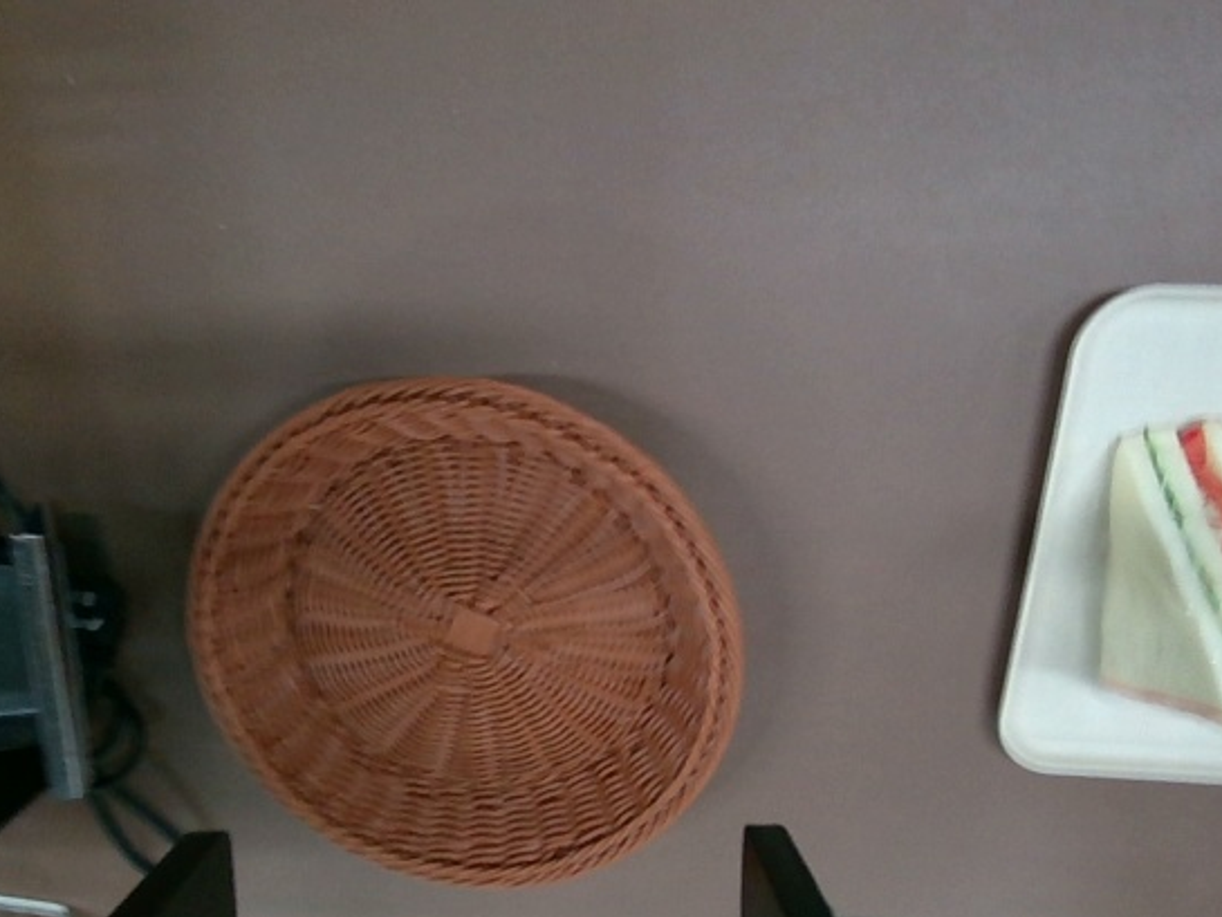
> Okay, the round reddish-brown wicker basket at (465, 626) versus the sandwich at (1202, 633): which one's closer to the camera?
The sandwich.
> Find the depth of the tray at (1171, 353).
41.8 centimeters.
> Can you estimate how wide the round reddish-brown wicker basket at (465, 626) actually is?
28.9 centimeters.
> Not the pixel distance, the real one: how far is the sandwich at (1202, 633) from the tray at (1171, 353)?
13.8 centimeters.
